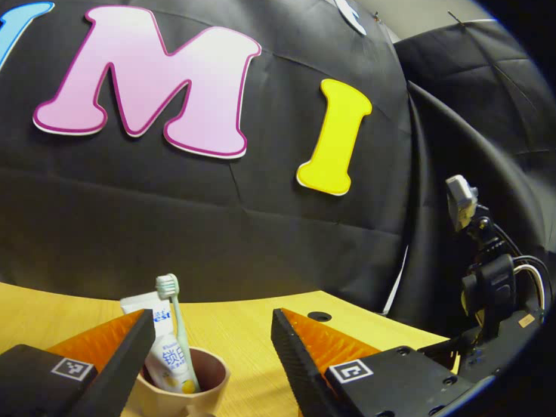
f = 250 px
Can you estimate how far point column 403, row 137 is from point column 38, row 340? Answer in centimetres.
103.7

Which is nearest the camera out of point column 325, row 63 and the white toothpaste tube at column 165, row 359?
white toothpaste tube at column 165, row 359

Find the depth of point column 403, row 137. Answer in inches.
28.5

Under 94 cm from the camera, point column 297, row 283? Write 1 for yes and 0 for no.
1

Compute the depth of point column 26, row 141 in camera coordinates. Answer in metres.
0.197

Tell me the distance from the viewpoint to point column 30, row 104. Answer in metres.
0.183

